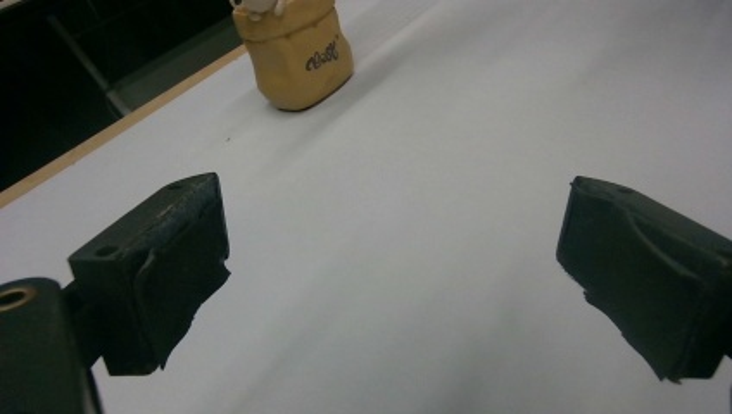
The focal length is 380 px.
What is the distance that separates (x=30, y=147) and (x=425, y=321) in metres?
1.70

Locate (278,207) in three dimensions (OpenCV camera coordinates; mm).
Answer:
(-52, 1, 230)

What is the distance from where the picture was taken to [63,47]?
4.154 feet

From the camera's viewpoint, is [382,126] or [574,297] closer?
[574,297]

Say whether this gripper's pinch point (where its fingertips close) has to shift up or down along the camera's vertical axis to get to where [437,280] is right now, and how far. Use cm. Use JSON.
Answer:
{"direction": "down", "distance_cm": 2.6}

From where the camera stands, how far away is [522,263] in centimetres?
16.1

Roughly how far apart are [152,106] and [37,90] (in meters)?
1.22

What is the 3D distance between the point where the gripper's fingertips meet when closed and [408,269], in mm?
67

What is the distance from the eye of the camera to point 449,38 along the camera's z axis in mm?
328

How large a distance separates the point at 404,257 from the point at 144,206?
12.2 centimetres

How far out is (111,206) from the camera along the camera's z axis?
11.12 inches

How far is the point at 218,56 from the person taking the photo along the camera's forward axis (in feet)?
5.46

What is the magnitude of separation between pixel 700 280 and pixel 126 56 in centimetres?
183.7

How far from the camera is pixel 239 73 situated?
1.341 ft

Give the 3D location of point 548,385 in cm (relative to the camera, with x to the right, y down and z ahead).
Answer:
(6.3, 6.1, 12.6)

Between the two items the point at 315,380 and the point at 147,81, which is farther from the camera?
the point at 147,81

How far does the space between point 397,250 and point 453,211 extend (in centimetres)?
3.6

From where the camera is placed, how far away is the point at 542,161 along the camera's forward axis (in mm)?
201

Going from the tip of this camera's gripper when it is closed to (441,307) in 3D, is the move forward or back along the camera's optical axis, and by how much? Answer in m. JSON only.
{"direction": "forward", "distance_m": 0.044}

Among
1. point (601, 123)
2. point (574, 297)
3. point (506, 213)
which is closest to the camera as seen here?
point (574, 297)

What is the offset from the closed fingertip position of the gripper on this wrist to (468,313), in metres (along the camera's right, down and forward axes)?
(0.032, 0.037, 0.039)

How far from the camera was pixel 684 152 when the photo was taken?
0.591ft

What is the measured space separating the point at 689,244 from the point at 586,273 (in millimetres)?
24

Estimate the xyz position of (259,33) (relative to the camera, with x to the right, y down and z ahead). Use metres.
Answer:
(-0.074, -0.123, 0.265)

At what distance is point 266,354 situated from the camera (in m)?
0.16

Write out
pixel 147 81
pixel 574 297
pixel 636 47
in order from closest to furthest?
pixel 574 297 → pixel 636 47 → pixel 147 81

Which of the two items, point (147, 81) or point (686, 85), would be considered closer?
point (686, 85)
